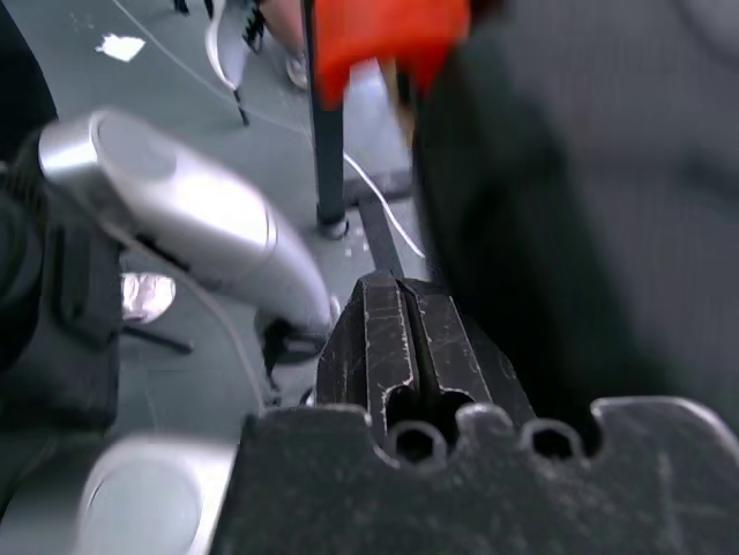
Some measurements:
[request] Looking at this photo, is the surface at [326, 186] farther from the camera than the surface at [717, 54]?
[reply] yes
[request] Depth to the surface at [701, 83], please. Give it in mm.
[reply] 103 millimetres
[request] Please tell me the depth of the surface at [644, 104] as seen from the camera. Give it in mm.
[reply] 101 millimetres
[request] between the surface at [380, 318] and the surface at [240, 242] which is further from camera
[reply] the surface at [240, 242]
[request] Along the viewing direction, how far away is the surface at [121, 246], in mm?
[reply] 313 millimetres
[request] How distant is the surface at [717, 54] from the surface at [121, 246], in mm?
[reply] 326 millimetres
